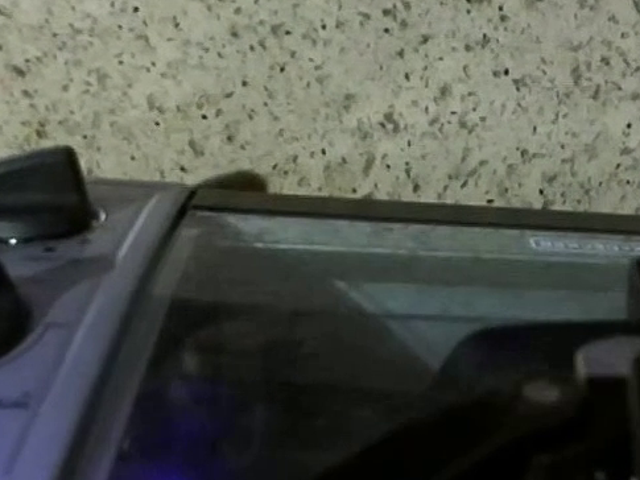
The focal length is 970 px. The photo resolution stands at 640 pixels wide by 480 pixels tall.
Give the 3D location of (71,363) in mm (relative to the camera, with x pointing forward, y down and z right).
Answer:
(248, 29, -58)

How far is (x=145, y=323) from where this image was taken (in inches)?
10.64

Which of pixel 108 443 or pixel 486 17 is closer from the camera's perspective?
pixel 108 443

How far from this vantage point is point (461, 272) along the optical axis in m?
0.305

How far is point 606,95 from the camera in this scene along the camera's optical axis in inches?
14.48

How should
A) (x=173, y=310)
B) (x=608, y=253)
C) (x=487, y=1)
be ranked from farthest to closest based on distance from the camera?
1. (x=487, y=1)
2. (x=608, y=253)
3. (x=173, y=310)

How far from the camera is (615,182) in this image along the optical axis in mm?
380

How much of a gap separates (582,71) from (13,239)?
0.210 metres

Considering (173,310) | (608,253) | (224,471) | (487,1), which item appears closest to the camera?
(224,471)

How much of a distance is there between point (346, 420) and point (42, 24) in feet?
0.674

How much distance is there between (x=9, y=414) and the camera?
9.13 inches

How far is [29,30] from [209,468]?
208 mm

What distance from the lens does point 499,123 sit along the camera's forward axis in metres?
0.374

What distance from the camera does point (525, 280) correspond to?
300 mm

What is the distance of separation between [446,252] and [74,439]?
0.439ft

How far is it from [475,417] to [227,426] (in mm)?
133

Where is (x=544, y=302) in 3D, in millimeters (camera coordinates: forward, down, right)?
(291, 19, 69)

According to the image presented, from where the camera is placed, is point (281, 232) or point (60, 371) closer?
point (60, 371)

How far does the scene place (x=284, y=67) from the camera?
1.217 feet

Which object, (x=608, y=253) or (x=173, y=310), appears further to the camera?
(x=608, y=253)

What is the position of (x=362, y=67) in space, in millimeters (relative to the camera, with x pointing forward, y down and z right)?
(369, -65, 17)

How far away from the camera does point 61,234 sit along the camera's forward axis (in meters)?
0.302

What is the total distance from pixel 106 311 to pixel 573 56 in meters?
0.201
